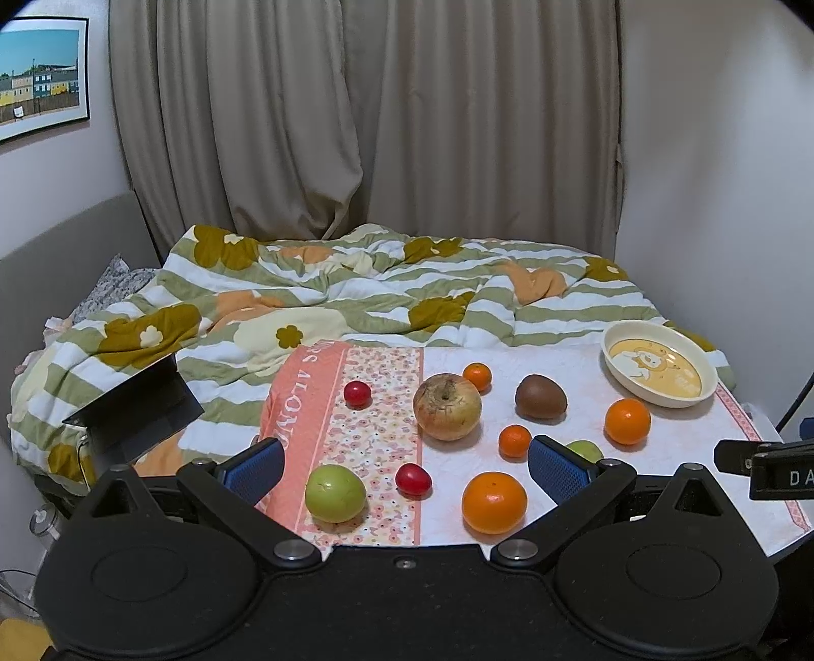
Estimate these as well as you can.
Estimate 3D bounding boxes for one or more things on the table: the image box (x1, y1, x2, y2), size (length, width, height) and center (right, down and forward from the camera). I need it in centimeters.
- orange fruit: [461, 472, 528, 534]; [5.0, 4.9, 4.8]; [7.4, 15.7, 29.9] cm
- green apple: [305, 464, 366, 523]; [4.6, 4.6, 4.9]; [-6.3, 15.3, 31.1] cm
- red radish: [395, 463, 432, 497]; [3.3, 2.3, 2.5]; [0.6, 14.6, 34.2] cm
- yellow onion: [413, 373, 482, 441]; [6.6, 5.3, 5.9]; [4.1, 9.1, 39.3] cm
- brown kiwi: [515, 374, 567, 420]; [6.0, 4.1, 3.7]; [15.7, 8.2, 42.3] cm
- red radish: [343, 380, 372, 408]; [3.1, 1.9, 2.2]; [-5.9, 7.9, 45.0] cm

